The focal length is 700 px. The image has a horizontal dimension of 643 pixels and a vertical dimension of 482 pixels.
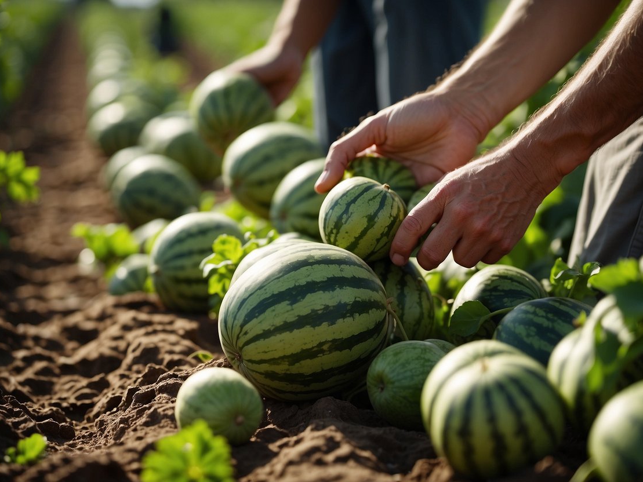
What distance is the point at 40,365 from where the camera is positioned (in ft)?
12.6

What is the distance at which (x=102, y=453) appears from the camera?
2404mm

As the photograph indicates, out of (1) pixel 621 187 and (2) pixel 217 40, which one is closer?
(1) pixel 621 187

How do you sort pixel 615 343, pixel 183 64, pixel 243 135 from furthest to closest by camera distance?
pixel 183 64 > pixel 243 135 > pixel 615 343

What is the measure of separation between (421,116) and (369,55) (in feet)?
9.50

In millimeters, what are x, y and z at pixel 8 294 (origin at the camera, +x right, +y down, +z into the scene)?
(-2301, 394, 5170)

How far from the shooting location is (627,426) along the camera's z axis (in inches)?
67.4

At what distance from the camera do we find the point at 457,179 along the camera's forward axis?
2918mm

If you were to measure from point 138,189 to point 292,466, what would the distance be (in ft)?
13.9

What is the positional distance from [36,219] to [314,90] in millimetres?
3258

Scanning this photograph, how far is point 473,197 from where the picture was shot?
114 inches

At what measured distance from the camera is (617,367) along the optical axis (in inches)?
74.2

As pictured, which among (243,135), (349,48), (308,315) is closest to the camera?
(308,315)

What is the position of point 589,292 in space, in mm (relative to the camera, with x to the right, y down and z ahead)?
(1074, 205, 2817)

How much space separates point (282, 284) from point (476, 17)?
3742 millimetres

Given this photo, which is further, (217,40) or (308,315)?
(217,40)

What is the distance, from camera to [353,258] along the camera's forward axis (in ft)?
9.30

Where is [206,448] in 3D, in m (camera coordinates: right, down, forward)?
(-0.32, 0.59, 1.99)

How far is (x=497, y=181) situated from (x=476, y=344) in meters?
0.99

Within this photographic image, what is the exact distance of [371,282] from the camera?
2.78 m

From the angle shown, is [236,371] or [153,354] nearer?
[236,371]

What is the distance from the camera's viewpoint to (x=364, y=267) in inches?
112

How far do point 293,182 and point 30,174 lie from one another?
181 centimetres
